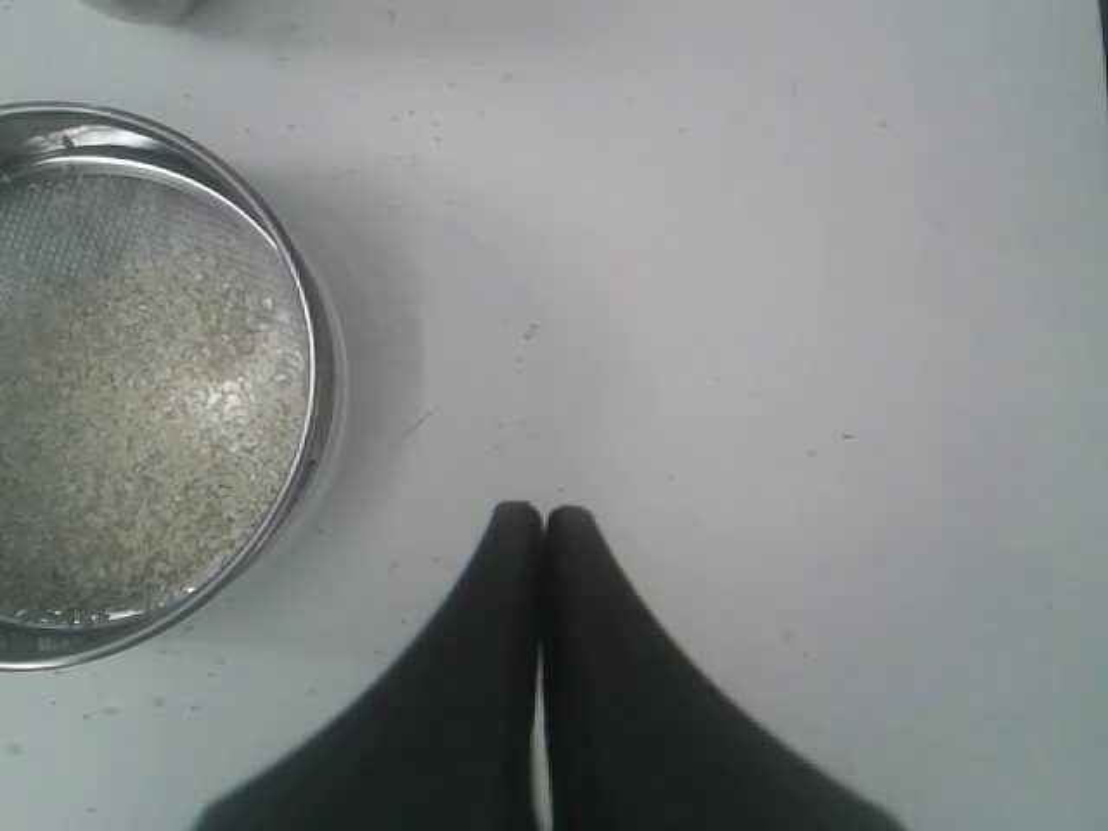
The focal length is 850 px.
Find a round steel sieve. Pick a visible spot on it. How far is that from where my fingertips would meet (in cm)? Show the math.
Where the fingertips would meet: pixel (548, 609), depth ≈ 12.0 cm
Round steel sieve: pixel (326, 371), depth ≈ 36.7 cm
Ahead = object depth - fingertip depth = 36.7 - 12.0 = 24.7 cm
Right of the fingertips ≈ -9.6 cm
Down from the fingertips ≈ -3.7 cm
Distance = √(ahead² + right² + down²) = √(24.7² + (-9.6)² + (-3.7)²) = 26.8 cm
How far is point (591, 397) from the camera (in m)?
0.377
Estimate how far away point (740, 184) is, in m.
0.392
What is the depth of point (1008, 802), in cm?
34.9
